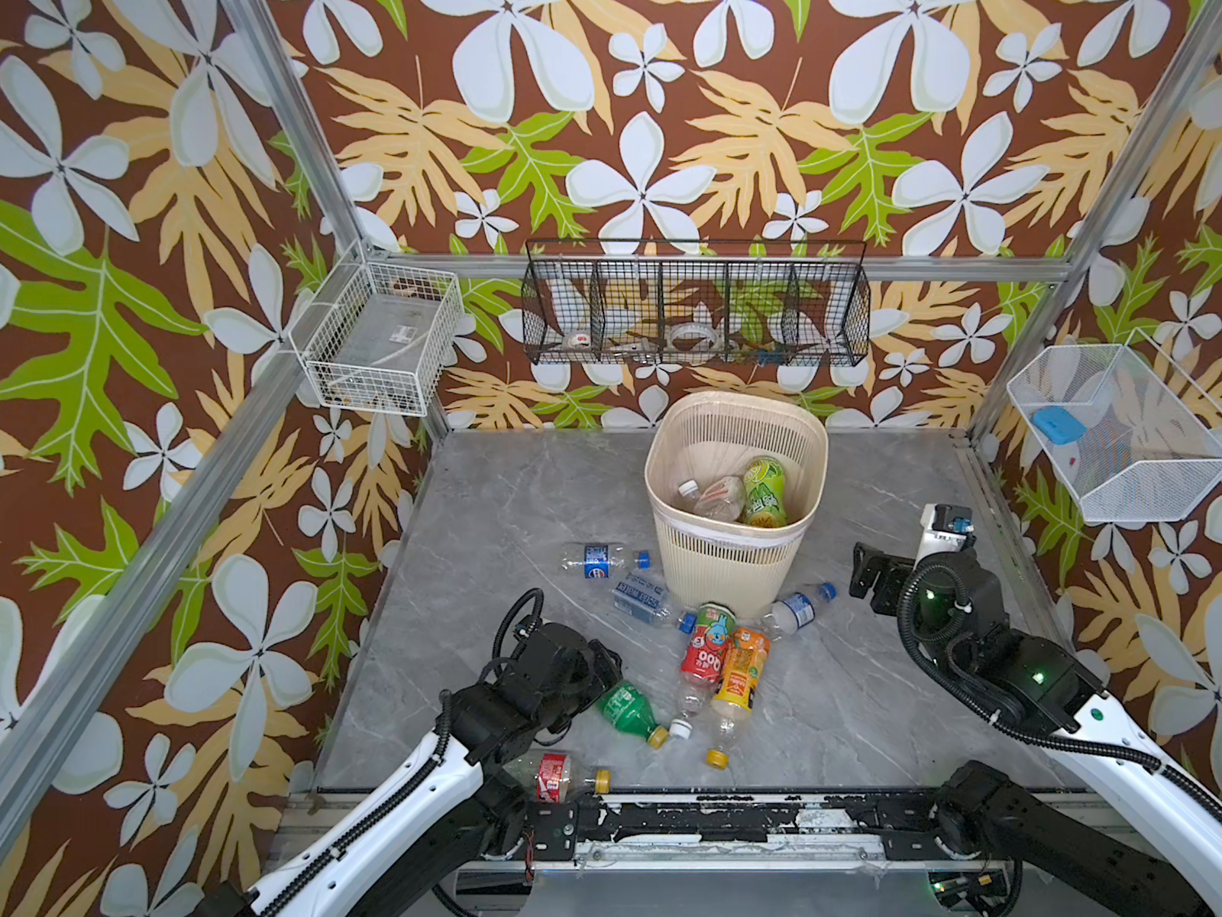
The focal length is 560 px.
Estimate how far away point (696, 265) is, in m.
0.93
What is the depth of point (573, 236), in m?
0.92
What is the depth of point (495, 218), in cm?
88.9
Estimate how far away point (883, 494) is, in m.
1.12
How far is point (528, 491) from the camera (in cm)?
113.0
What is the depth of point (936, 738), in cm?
83.7
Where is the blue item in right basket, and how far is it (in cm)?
(1056, 421), 87.7 cm
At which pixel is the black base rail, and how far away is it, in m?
(910, 824), 0.758 m
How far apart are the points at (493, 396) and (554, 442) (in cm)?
15.9
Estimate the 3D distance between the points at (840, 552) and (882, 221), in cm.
56.2
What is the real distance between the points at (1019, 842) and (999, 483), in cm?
77.3
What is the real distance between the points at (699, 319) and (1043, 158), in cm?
56.6
